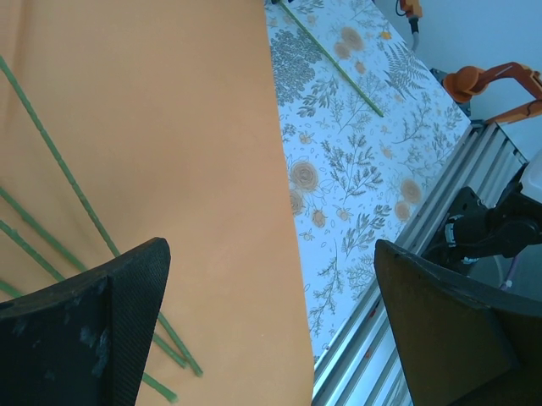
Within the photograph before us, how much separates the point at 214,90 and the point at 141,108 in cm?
9.0

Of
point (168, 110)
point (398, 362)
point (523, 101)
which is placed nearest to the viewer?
point (168, 110)

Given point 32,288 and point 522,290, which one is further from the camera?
point 522,290

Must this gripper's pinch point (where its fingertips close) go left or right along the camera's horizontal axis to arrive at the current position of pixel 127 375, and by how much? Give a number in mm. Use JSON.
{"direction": "left", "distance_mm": 47}

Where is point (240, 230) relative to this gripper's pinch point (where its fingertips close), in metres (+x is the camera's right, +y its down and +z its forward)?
(-0.030, 0.010, 0.201)

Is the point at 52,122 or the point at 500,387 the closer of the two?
the point at 500,387

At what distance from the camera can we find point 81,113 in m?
0.32

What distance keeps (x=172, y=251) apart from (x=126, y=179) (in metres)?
0.08

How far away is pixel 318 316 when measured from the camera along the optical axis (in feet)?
1.18

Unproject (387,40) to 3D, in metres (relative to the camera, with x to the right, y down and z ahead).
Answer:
(0.210, -0.287, 0.577)

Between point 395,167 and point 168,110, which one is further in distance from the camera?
point 395,167

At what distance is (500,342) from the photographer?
65 mm

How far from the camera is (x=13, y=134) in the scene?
0.29 meters

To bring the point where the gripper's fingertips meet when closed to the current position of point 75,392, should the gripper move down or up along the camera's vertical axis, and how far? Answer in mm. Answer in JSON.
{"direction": "down", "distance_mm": 27}

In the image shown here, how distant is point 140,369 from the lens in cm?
11.7

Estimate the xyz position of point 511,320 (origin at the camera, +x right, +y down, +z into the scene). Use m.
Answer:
(0.046, 0.022, 0.063)

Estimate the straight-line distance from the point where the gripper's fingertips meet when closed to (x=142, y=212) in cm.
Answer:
20.3

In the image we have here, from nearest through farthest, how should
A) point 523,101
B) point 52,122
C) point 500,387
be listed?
point 500,387, point 52,122, point 523,101

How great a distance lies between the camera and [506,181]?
0.60 m

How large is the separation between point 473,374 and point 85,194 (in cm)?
31.0

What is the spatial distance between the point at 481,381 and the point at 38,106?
0.37 m

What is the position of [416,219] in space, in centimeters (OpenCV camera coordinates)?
(21.2, 2.3, 47.1)

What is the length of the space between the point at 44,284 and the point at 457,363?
0.958 ft

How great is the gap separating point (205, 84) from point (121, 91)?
0.309ft

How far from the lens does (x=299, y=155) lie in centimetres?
41.5

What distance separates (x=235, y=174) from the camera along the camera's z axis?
1.206ft

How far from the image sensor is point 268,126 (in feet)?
1.34
